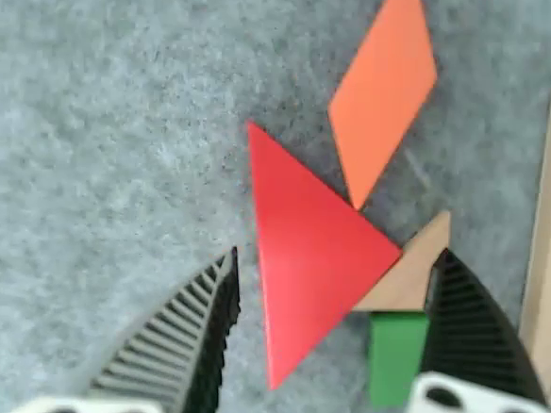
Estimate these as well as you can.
1. The red triangle at (306, 275) is how far from the camera? [cm]
14.6
2. Measure how far the point at (441, 167) and the orange parallelogram at (385, 90) are from each other. [cm]
3.7
3. What depth would a depth sensor at the camera report for the orange parallelogram at (385, 90)? [cm]
13.7
